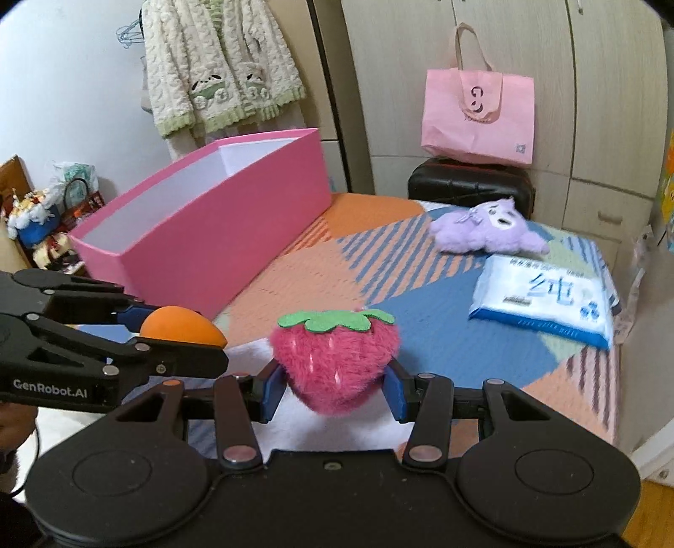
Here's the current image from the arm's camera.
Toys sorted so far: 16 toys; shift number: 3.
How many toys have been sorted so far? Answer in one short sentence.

So far, 16 toys have been sorted.

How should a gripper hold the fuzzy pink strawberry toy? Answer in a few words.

Gently, squeezing its sides lightly.

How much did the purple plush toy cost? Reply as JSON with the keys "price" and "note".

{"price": null, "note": "The photo can't show what the toy cost."}

how far behind point (238,445), depth-wise, is the strawberry located at (335,363)? Use a full sentence.

The strawberry located at (335,363) is farther from the camera than point (238,445) by 56 millimeters.

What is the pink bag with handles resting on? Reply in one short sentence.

The pink bag is resting on a black case.

What is the distance between the camera and point (517,248)? Use a full sentence.

Point (517,248) lies at roughly 252 millimeters from the camera.

Point (83,361) — depth? Use a full sentence.

The image puts point (83,361) at a depth of 95 millimeters.

Find which of point (349,409) and point (511,406) lies farther from the camera. Use a full sentence.

Of point (349,409) and point (511,406), the more remote from the camera is point (349,409).

